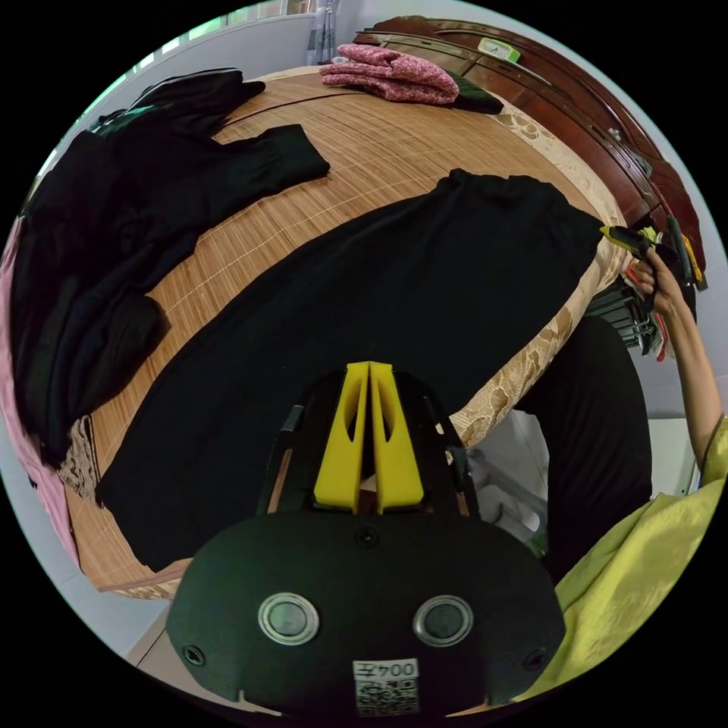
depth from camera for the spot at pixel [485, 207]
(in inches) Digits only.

10.9

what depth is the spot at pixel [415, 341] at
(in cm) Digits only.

23.8

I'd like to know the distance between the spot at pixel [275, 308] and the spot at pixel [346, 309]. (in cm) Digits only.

8.1

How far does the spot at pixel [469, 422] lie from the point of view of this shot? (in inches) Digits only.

9.4

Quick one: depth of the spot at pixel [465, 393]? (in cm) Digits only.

24.0

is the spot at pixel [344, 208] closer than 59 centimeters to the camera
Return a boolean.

True

